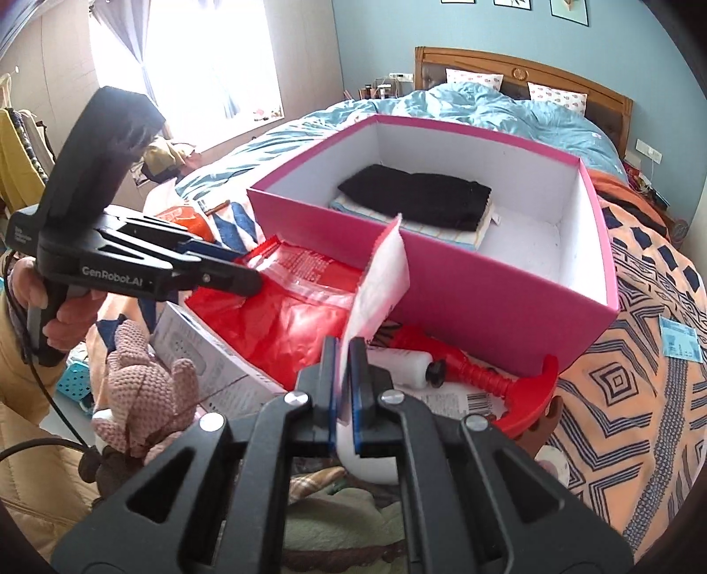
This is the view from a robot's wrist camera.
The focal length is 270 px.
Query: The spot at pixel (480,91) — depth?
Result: 129.2 centimetres or so.
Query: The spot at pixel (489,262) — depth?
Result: 12.5 centimetres or so.
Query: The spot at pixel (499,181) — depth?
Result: 29.5 centimetres or so.
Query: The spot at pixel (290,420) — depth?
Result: 7.0 centimetres or so.
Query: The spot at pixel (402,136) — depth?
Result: 33.6 centimetres or so.
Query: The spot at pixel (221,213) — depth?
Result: 40.9 centimetres or so.
